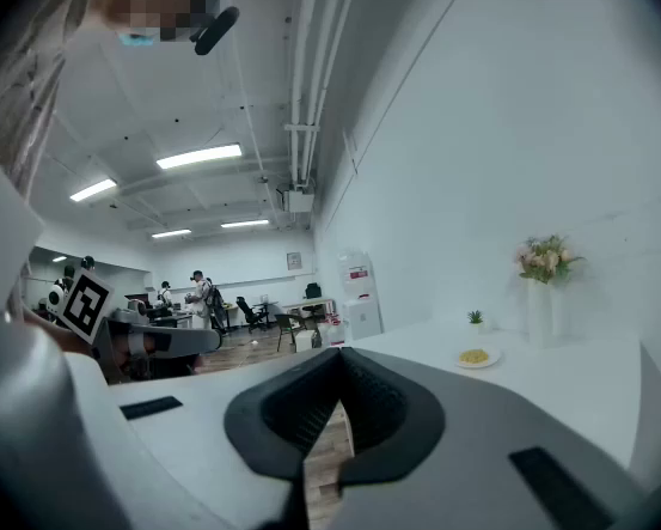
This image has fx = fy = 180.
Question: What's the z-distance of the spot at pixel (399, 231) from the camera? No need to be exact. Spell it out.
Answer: one hundred sixteen centimetres

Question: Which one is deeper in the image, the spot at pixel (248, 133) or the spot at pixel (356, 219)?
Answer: the spot at pixel (248, 133)

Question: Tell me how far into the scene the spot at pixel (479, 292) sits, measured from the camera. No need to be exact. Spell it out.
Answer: sixty-one centimetres

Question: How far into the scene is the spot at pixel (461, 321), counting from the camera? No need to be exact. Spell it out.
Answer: seventy-one centimetres

